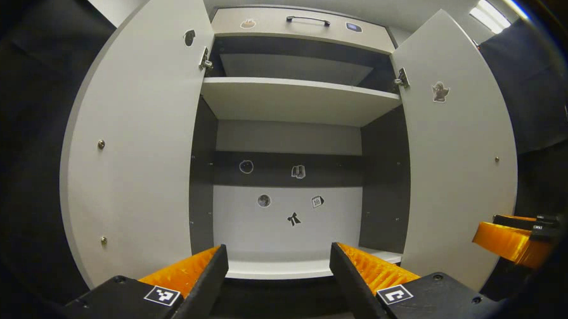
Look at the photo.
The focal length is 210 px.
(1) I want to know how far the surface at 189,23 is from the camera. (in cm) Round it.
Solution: 22
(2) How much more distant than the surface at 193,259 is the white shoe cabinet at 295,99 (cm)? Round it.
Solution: 31
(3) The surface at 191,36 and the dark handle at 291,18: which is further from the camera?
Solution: dark handle at 291,18
